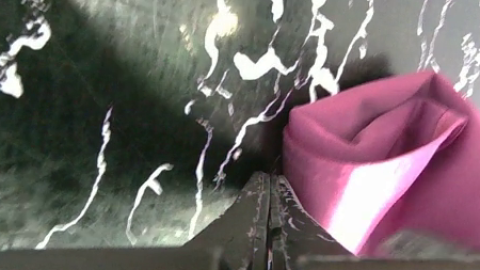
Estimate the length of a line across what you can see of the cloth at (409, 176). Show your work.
Actual size ~ 6.3 cm
Edges: (377, 81), (429, 234)
Apparent size = sqrt((429 - 377)**2 + (234 - 81)**2) = 162 px
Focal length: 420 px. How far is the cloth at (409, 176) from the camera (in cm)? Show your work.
Depth = focal length * actual size / apparent size = 420 * 6.3 / 162 = 16.3 cm
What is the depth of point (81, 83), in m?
0.101
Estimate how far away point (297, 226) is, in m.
0.094
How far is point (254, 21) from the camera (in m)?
0.124
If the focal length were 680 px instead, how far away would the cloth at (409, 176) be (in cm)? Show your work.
Depth = focal length * actual size / apparent size = 680 * 6.3 / 162 = 26.4 cm
